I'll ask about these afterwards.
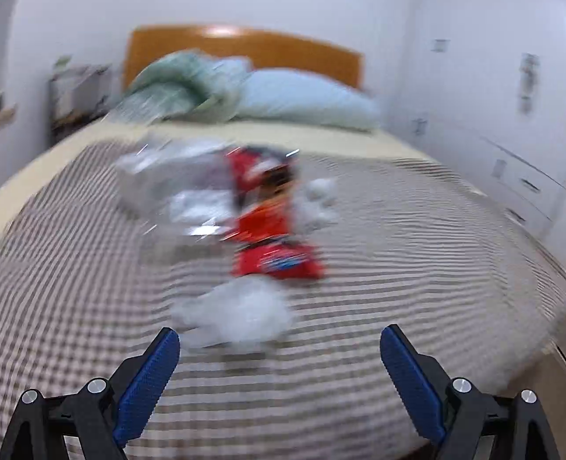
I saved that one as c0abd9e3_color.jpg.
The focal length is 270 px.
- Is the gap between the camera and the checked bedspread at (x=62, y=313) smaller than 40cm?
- yes
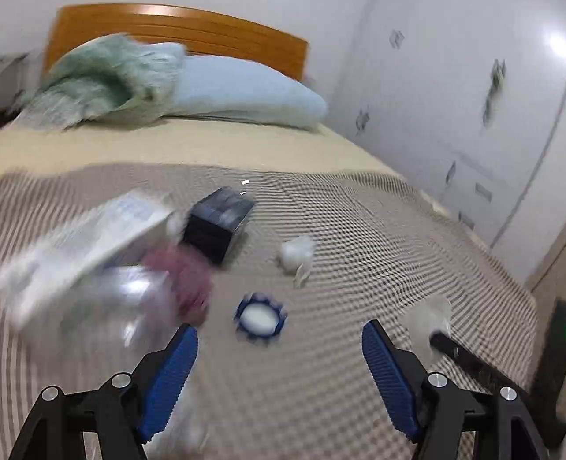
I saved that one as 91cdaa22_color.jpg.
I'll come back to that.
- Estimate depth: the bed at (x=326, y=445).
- 17.4cm
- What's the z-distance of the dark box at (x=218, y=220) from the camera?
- 30.7cm
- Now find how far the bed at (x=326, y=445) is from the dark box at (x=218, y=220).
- 25.9cm
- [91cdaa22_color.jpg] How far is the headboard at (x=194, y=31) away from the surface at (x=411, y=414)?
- 177.9cm
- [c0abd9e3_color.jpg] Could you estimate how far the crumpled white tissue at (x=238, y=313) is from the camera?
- 20.5cm
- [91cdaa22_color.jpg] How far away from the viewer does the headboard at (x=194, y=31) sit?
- 121.8cm
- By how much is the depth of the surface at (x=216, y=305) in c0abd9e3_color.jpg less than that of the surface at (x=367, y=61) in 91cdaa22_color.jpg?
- 156.3cm
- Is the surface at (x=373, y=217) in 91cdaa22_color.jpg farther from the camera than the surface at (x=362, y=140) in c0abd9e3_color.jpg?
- no
